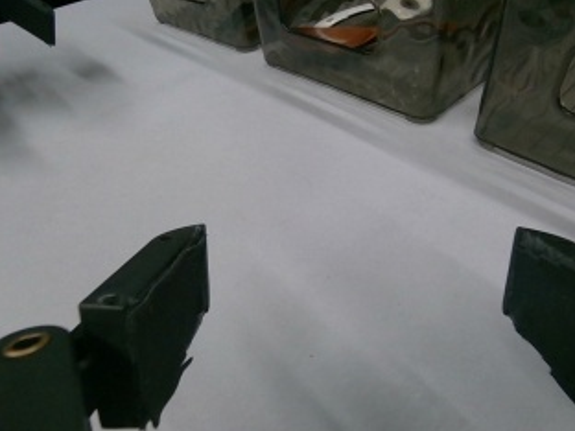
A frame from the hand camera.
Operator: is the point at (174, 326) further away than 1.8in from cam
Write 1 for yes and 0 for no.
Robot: 1
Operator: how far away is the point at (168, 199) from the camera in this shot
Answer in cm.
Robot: roughly 20.8cm
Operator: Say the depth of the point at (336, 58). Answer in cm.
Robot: roughly 24.2cm
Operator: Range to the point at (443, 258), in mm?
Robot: roughly 155mm
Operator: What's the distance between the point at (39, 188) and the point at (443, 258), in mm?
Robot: roughly 217mm
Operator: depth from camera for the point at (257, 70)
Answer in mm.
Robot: roughly 300mm
